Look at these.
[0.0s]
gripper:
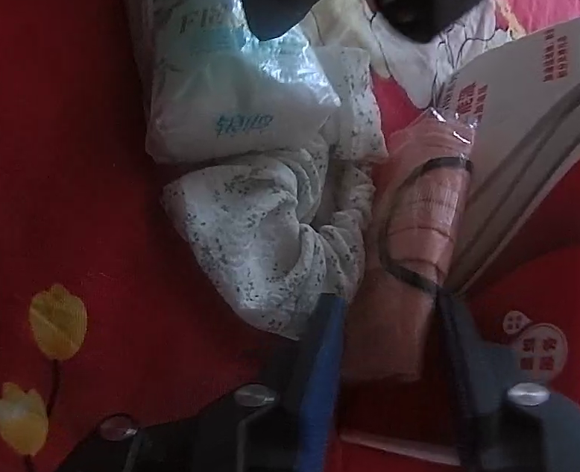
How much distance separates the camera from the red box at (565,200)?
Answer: Roughly 0.102 metres from the viewpoint.
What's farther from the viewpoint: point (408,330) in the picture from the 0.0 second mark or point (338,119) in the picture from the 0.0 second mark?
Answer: point (338,119) in the picture from the 0.0 second mark
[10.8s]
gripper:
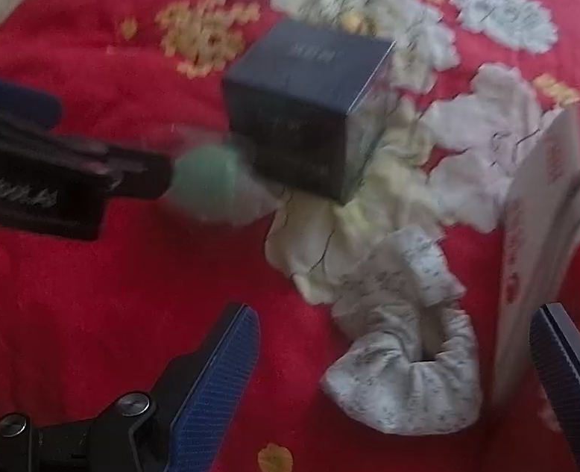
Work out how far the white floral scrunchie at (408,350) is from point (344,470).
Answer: Straight line: 0.063 metres.
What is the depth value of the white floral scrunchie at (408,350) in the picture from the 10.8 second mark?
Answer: Roughly 0.201 metres.
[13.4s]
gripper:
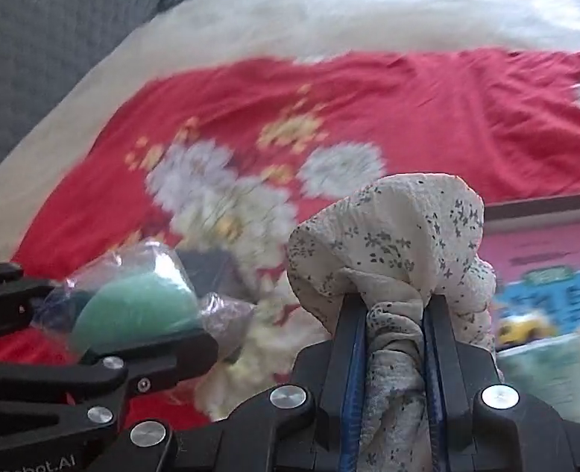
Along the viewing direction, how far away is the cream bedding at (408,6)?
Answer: Maybe 0.902 metres.
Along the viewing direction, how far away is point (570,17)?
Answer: It's roughly 0.741 metres from the lens.
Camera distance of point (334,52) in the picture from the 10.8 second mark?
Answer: Around 0.239 metres.
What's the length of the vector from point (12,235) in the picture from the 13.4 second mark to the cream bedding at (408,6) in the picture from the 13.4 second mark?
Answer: My estimate is 0.897 metres.
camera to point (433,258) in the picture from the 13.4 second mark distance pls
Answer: The camera is 0.114 metres from point (433,258) in the picture from the 13.4 second mark.
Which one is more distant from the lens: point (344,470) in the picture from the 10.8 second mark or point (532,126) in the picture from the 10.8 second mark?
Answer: Point (532,126) in the picture from the 10.8 second mark, it's more distant.
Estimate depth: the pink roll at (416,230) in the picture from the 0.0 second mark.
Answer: Depth: 0.115 metres.
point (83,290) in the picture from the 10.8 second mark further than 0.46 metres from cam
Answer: no
